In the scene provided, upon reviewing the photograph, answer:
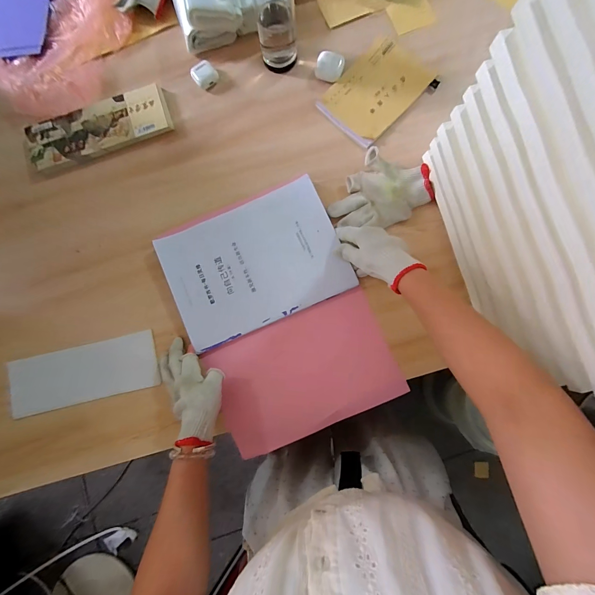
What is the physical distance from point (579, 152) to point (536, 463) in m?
0.260

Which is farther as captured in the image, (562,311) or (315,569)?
(562,311)

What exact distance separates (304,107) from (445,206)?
12.54 inches

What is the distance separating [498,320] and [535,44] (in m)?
0.311

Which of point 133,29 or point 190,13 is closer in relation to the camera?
point 190,13

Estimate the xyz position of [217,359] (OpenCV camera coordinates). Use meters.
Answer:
(-0.134, 0.104, 0.477)

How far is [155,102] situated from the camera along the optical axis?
0.537 m

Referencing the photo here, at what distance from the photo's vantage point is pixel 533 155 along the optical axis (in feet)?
0.949

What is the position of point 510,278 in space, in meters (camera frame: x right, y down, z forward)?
(0.272, -0.024, 0.362)

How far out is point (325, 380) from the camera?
19.16 inches

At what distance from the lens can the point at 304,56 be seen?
0.550 meters

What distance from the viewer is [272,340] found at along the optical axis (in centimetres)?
48.6

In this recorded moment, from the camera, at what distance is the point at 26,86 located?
0.545 meters

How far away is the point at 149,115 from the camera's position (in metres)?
0.536

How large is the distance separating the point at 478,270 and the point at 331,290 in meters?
0.222

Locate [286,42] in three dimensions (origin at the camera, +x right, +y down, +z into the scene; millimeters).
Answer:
(-20, -465, 519)

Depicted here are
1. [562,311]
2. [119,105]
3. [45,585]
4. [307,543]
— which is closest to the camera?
[307,543]

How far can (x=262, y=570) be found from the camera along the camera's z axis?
9.26 inches

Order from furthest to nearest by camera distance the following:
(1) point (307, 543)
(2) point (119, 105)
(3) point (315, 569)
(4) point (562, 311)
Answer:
1. (2) point (119, 105)
2. (4) point (562, 311)
3. (1) point (307, 543)
4. (3) point (315, 569)

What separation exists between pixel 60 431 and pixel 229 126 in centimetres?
62.9

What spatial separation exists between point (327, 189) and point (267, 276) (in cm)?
19.8

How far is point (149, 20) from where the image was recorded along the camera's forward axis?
568 millimetres
